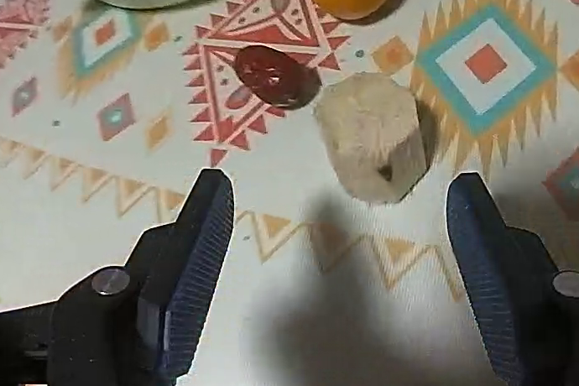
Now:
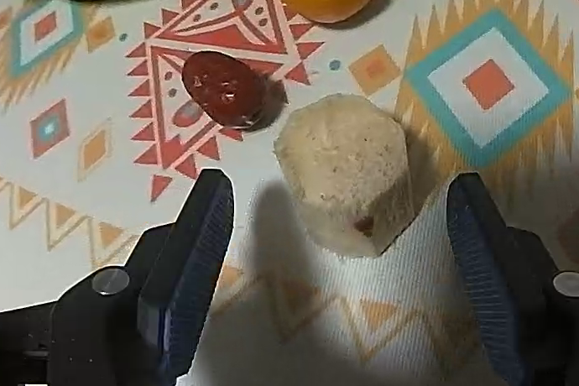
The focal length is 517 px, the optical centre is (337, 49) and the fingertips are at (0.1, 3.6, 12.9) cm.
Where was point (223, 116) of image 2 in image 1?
[270, 95]
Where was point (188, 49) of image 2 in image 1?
[236, 45]
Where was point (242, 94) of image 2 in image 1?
[285, 77]
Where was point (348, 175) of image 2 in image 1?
[372, 130]
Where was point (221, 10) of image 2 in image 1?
[262, 13]
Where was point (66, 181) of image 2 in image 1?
[134, 159]
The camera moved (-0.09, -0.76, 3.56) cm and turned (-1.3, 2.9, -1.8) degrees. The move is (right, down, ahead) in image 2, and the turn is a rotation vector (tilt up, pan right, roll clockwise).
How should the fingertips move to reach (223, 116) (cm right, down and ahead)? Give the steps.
Match in image 1: (270, 95)
Lens distortion: small
Corrected for the turn = (270, 95) rotated by (1.3, -2.9, 1.8) degrees = (242, 81)
Shift in y = 81 - 116 = -35 px
Pixels from centre = 81 - 49 = 32 px
Depth = (focal length * move down - pixels from centre * move ahead) / shift = (517 * (-0.76) - 32 * 3.56) / (-35) = (-392.92 - 113.92) / (-35) = -506.84 / (-35) = 14.5 cm
Right of the camera = (x - centre x) * depth / focal length = (223 - 337) * 14.5 / 517 = -3.2 cm
Down from the camera = (y - centre y) * depth / focal length = (116 - 49) * 14.5 / 517 = 1.9 cm
Offset = (right, down, depth) - fingertips = (-3.2, 1.9, 14.5) - (0.1, 3.6, 12.9) = (-3.3, -1.7, 1.6) cm
Would closing now pinch that exact spot? no
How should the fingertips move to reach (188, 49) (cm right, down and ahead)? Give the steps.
Match in image 1: (236, 45)
Lens distortion: too large to triangulate
Estimated depth: about 18.2 cm
Right of the camera: about -5.4 cm
Down from the camera: about 0.0 cm
Offset = (right, down, depth) - fingertips = (-5.4, 0.0, 18.2) - (0.1, 3.6, 12.9) = (-5.5, -3.6, 5.3) cm
Would closing now pinch that exact spot? no
